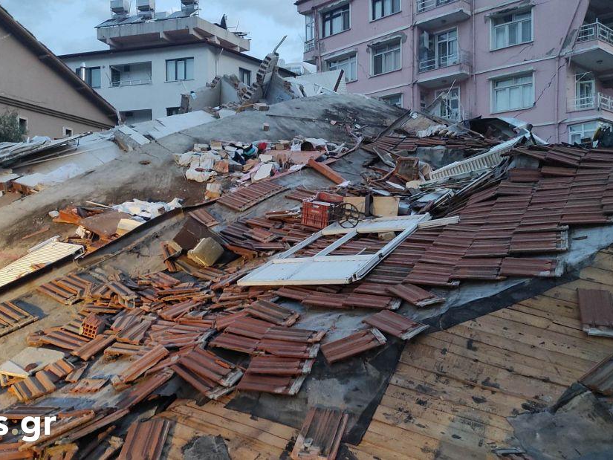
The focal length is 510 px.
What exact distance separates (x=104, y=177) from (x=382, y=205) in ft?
25.4

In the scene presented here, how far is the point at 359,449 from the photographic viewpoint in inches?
165

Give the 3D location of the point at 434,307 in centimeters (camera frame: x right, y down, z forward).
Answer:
(133, 81, 542)

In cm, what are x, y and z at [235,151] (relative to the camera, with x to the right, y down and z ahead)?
(-200, -223, 1443)

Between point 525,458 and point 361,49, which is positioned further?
point 361,49

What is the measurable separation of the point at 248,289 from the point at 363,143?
30.1ft

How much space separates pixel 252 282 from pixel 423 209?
3.66 m

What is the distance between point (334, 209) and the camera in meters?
9.44

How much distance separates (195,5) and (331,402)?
37.9 m

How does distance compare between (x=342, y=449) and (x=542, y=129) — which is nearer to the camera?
(x=342, y=449)

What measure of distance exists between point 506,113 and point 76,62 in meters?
26.2

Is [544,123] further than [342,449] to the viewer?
Yes

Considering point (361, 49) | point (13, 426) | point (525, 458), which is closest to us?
point (525, 458)

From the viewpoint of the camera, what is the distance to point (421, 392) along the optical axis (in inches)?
181

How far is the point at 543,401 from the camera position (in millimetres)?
4298

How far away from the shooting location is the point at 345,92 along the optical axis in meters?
22.6

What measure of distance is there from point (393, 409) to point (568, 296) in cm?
217

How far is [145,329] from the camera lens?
277 inches

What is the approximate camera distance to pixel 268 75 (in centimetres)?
2086

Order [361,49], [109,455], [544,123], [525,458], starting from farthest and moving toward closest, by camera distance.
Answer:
[361,49], [544,123], [109,455], [525,458]

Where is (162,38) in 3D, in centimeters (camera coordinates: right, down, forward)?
(-1044, -1387, 3665)

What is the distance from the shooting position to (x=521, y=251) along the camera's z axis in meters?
5.87

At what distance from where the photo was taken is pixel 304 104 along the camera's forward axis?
756 inches
